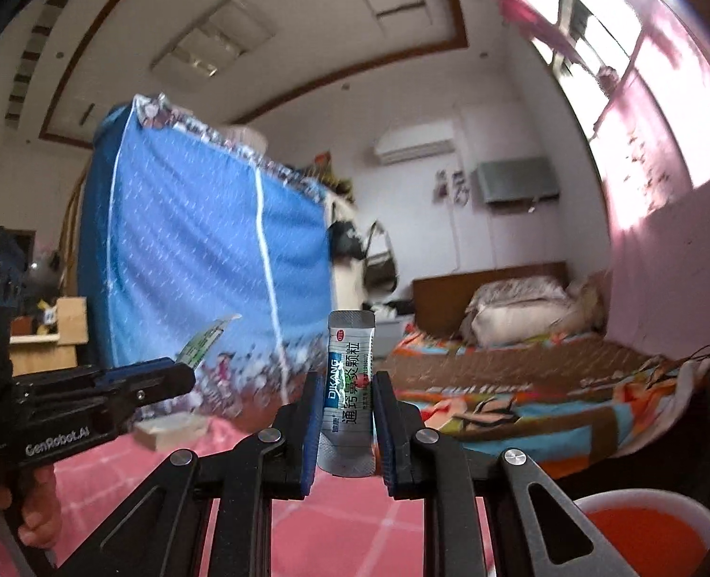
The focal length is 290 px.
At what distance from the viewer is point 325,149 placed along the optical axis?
118.71 inches

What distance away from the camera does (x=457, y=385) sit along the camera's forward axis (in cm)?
102.3

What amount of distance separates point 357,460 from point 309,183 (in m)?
2.007

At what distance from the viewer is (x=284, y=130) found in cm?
325.1

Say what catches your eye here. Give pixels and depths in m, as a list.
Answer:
- blue DIKANG label [334,383]: 0.116 m

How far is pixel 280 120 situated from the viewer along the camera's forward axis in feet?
10.747

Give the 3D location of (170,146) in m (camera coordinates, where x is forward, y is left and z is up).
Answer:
(0.896, 0.726, 0.585)

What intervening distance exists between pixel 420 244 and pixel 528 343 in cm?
137.4

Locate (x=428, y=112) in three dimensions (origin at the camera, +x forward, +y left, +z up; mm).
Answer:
(2561, -770, 1818)

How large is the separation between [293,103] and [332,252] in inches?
97.22

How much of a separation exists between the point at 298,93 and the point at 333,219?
1960 mm

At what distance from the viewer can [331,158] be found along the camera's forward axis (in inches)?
117.55

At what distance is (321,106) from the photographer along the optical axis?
3.044 m

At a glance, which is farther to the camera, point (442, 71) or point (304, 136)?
point (304, 136)

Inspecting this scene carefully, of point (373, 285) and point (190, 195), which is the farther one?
point (373, 285)

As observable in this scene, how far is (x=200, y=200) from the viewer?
1.033m

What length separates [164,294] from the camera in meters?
0.833

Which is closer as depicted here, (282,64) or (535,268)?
(535,268)
